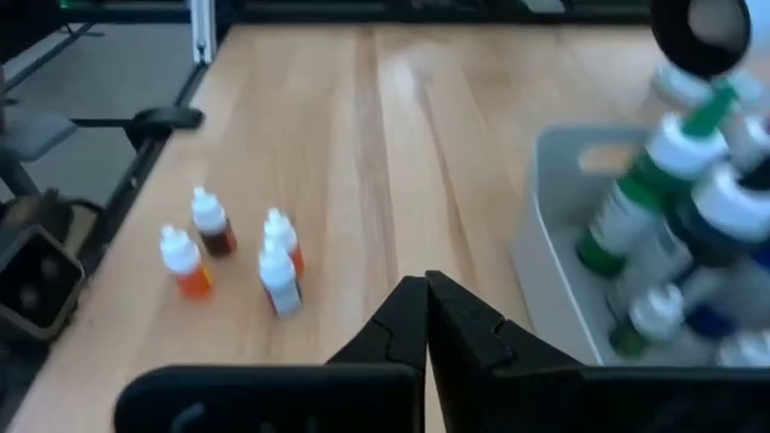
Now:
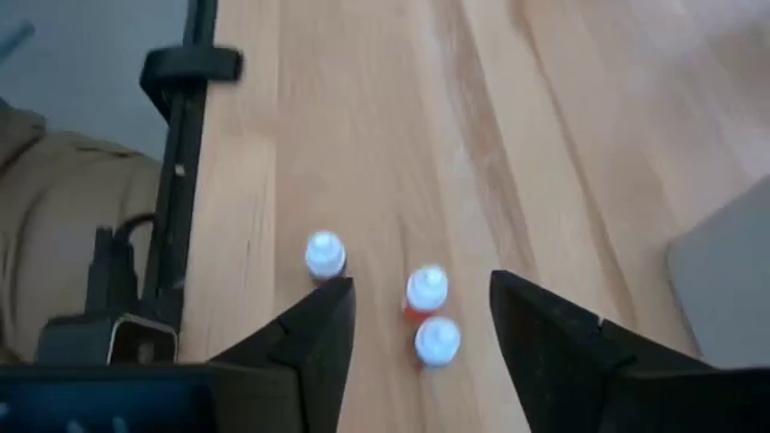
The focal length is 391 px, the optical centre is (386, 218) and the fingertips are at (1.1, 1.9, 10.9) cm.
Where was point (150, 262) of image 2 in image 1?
[87, 236]
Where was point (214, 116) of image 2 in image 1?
[170, 148]
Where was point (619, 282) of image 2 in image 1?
[465, 256]
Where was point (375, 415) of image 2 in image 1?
[230, 342]
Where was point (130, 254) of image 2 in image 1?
[69, 215]
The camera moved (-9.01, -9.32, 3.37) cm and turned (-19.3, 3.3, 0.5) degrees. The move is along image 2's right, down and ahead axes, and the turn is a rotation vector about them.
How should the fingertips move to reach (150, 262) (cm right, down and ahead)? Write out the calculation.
Match in image 1: (87, 236)
Lens distortion: small
Corrected for the turn = (87, 236) rotated by (19.3, -3.3, -0.5) degrees = (35, 101)
Disparity in y = 101 − 262 = -161 px
Pixels from centre = 101 − 218 = -117 px
Depth = (focal length × move down − pixels from centre × move ahead) ÷ disparity = (391 × (-9.32) − (-117) × 3.37) ÷ (-161) = (-3644.12 − (-394.29)) ÷ (-161) = -3249.83 ÷ (-161) = 20.2 cm
Right of the camera = (x − centre x) × depth ÷ focal length = (150 − 386) × 20.2 ÷ 391 = -12.2 cm
Down from the camera = (y − centre y) × depth ÷ focal length = (262 − 218) × 20.2 ÷ 391 = 2.3 cm
From the fingertips = (right, down, depth) − fingertips = (-12.2, 2.3, 20.2) − (1.1, 1.9, 10.9) = (-13.3, 0.4, 9.3) cm
Would closing now pinch that exact spot? no
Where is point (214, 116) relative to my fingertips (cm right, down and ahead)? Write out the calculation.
Match in image 1: (170, 148)
Lens distortion: small
Corrected for the turn = (170, 148) rotated by (19.3, -3.3, -0.5) degrees = (107, -6)
Disparity in y = -6 − 116 = -122 px
Pixels from centre = -6 − 218 = -224 px
Depth = (focal length × move down − pixels from centre × move ahead) ÷ disparity = (391 × (-9.32) − (-224) × 3.37) ÷ (-122) = (-3644.12 − (-754.88)) ÷ (-122) = -2889.24 ÷ (-122) = 23.7 cm
Right of the camera = (x − centre x) × depth ÷ focal length = (214 − 386) × 23.7 ÷ 391 = -10.4 cm
Down from the camera = (y − centre y) × depth ÷ focal length = (116 − 218) × 23.7 ÷ 391 = -6.2 cm
From the fingertips = (right, down, depth) − fingertips = (-10.4, -6.2, 23.7) − (1.1, 1.9, 10.9) = (-11.5, -8.1, 12.8) cm
Would closing now pinch that exact spot? no
